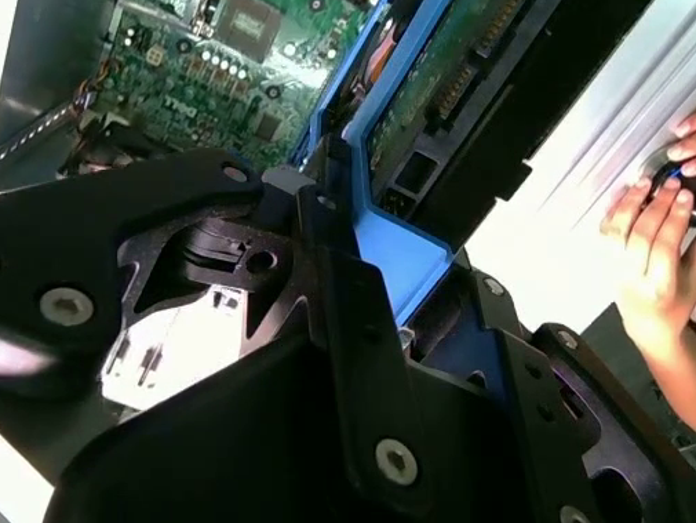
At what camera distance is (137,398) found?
64.1 cm

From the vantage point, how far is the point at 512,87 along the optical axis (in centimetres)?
11.3

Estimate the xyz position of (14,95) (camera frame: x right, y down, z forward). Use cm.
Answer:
(-19.2, -9.5, 30.6)

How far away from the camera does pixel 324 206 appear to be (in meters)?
0.116

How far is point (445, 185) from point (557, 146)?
37.9cm

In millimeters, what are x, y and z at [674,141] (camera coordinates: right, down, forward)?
(279, -103, 458)

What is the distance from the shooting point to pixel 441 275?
133 mm

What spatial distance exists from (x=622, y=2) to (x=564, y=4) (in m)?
0.011

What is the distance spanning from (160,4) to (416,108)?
333 millimetres

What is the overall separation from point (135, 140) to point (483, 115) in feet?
1.075

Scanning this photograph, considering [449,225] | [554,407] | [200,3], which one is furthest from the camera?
[200,3]

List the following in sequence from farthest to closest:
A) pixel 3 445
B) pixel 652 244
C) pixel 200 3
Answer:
pixel 652 244
pixel 200 3
pixel 3 445

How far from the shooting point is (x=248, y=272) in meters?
0.109

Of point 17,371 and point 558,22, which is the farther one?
point 558,22

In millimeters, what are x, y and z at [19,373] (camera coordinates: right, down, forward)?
(-39, 13, 64)

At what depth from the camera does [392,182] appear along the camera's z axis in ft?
0.436

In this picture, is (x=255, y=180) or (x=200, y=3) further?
(x=200, y=3)

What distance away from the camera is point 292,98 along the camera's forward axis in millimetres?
426

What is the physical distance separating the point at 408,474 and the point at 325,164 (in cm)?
9.2

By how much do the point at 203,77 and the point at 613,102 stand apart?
333 mm

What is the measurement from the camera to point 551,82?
0.111 meters

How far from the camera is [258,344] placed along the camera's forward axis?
0.343 feet

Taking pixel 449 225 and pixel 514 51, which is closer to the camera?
pixel 514 51
